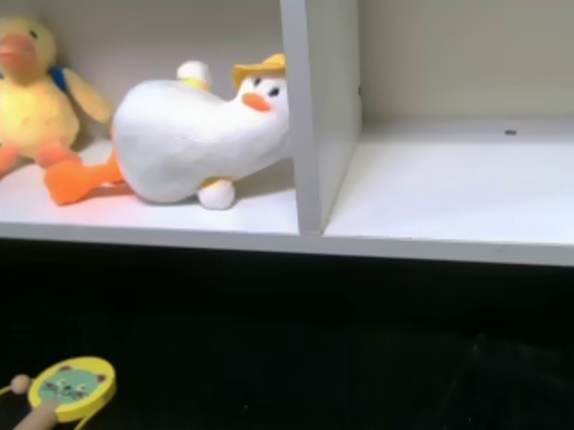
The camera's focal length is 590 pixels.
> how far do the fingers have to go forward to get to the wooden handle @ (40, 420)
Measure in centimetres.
15.1 centimetres
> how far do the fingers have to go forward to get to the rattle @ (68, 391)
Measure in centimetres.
17.4 centimetres
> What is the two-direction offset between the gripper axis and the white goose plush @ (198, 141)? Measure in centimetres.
4.8 centimetres to the left, 4.8 centimetres down
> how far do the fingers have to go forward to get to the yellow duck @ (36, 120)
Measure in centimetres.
35.5 centimetres
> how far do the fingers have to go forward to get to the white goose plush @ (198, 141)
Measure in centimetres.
25.0 centimetres
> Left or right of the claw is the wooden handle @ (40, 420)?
left
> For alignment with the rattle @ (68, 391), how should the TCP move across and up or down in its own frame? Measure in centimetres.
12.2 centimetres to the left, 17.3 centimetres down
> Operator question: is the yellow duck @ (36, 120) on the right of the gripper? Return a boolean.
false
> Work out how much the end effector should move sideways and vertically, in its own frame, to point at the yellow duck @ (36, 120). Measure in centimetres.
18.9 centimetres to the left, 7.1 centimetres down
